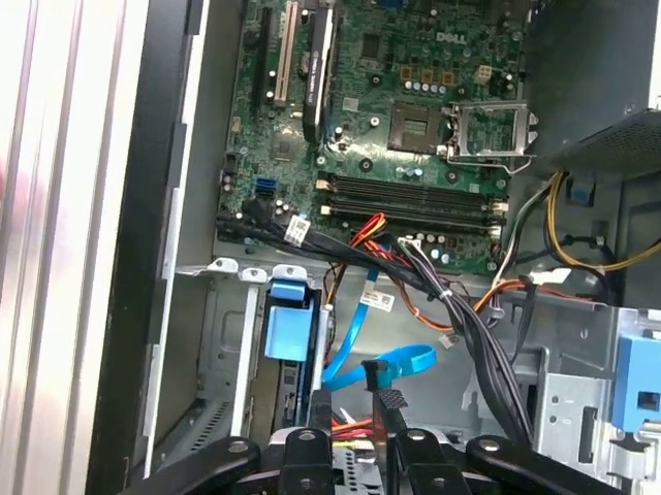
**Question:** What is the direct line distance between the surface at (41, 264) and the surface at (24, 15), in cm? Use a full sentence.
**Answer:** A string stretched from the surface at (41, 264) to the surface at (24, 15) would measure 22.6 centimetres.

**Question:** Quick sanity check: the surface at (24, 15) more than 30 centimetres out from the camera?
**Answer:** yes

**Question:** As seen in the photo, which lies farther from the camera: the surface at (279, 354) or the surface at (479, 119)? Use a full sentence.
**Answer:** Out of the surface at (279, 354) and the surface at (479, 119), the one further from the camera is the surface at (479, 119).

